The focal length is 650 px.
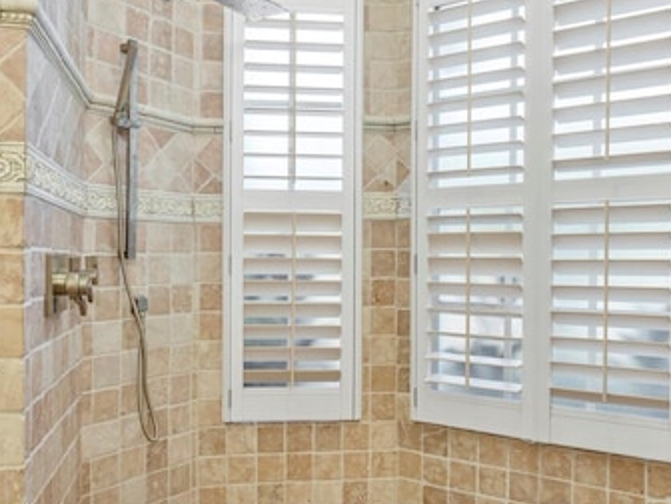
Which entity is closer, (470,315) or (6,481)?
(6,481)

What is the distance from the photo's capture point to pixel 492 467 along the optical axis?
2.06m

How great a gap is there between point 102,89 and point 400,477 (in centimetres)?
158

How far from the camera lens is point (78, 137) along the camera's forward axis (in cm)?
172

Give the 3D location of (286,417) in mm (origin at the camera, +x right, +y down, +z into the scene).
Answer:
(-167, 556, 2151)

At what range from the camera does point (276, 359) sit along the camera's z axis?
2152 millimetres

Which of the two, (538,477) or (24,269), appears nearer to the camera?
(24,269)

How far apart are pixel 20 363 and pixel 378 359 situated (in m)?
1.29

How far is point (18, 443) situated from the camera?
116cm

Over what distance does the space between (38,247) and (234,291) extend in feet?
2.96

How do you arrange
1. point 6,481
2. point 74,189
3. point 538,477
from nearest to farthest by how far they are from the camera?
point 6,481 → point 74,189 → point 538,477

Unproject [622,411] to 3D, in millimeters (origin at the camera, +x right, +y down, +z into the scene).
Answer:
(809, 452, 1854)

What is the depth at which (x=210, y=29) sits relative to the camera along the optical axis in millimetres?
2167

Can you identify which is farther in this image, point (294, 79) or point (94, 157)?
point (294, 79)

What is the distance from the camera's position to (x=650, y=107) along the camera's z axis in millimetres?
1816

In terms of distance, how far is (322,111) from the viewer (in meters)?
2.19

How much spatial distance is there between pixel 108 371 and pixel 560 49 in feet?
5.37

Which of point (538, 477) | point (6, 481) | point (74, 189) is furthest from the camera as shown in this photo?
point (538, 477)

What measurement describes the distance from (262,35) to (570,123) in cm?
102

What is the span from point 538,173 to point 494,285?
36cm

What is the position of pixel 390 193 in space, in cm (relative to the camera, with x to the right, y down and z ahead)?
(18, -20, 222)

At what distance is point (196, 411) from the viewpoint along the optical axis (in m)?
2.14

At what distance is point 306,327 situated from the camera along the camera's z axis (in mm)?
2158
